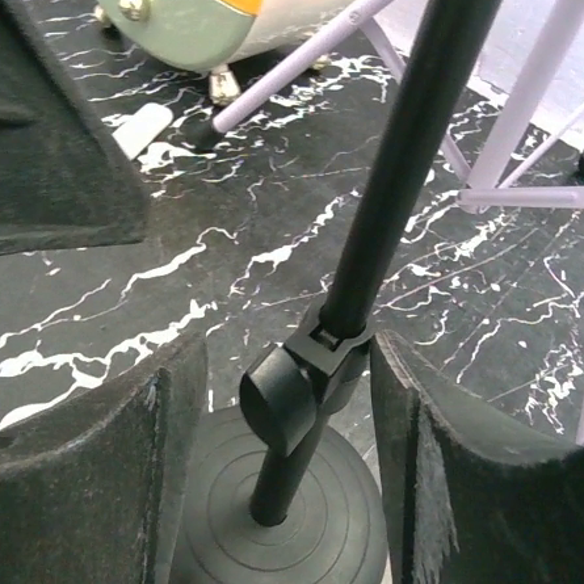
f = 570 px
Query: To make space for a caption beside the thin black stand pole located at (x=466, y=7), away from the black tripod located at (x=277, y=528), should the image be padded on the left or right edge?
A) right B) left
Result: A)
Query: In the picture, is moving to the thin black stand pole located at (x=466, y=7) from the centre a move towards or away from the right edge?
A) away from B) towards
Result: B)
